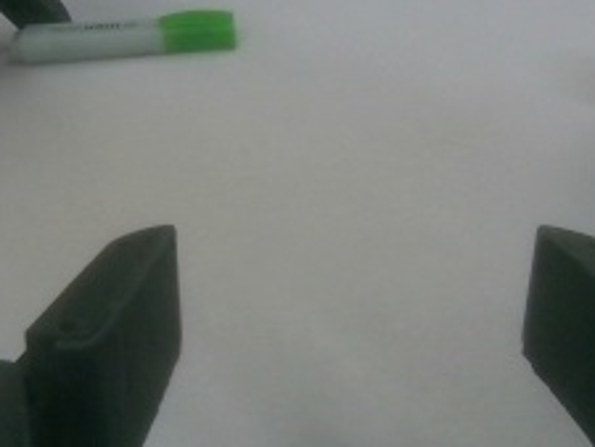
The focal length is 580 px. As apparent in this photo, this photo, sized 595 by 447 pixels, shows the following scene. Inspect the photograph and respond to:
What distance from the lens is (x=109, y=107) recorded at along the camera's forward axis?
280 mm

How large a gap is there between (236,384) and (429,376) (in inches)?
2.21

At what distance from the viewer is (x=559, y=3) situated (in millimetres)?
361

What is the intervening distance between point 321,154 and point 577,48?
172mm

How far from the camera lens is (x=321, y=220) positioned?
21.7 centimetres

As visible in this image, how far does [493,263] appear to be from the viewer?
0.199 metres

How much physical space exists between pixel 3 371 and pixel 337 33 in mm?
304

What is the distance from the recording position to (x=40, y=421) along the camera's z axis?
0.066 meters

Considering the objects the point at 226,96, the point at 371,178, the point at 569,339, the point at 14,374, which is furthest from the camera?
the point at 226,96

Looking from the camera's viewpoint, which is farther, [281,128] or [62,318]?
[281,128]

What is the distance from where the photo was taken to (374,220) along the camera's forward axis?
0.709ft

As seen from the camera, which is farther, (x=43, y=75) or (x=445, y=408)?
(x=43, y=75)

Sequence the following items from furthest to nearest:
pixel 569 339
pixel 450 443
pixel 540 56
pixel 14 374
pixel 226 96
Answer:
pixel 540 56
pixel 226 96
pixel 450 443
pixel 569 339
pixel 14 374

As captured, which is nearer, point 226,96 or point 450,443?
point 450,443

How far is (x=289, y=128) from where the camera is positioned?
0.863 feet

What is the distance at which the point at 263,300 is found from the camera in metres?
0.190

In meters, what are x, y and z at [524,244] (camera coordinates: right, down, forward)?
(0.082, 0.008, 0.205)

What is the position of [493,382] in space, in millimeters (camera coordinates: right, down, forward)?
(56, 46, 165)

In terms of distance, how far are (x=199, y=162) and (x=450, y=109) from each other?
121 mm

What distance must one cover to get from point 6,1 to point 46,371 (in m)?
0.309

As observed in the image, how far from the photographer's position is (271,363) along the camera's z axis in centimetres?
17.1

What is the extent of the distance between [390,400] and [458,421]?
19 mm

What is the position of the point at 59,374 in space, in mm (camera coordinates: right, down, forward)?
(-27, 17, 64)
